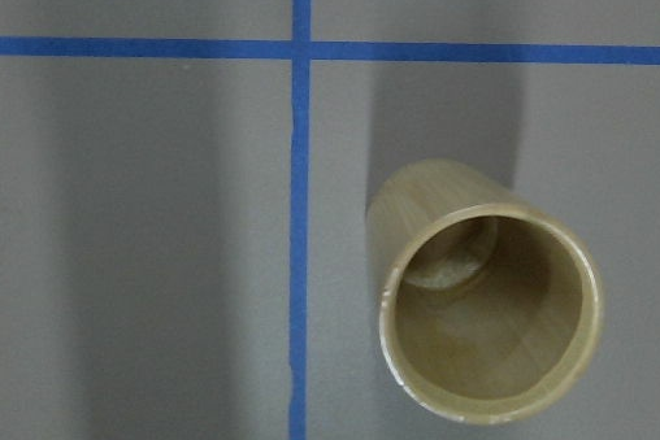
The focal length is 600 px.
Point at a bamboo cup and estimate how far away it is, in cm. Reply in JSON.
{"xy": [487, 313], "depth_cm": 29.4}
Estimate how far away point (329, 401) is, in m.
0.36
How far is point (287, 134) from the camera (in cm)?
33.5
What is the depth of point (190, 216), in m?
0.34
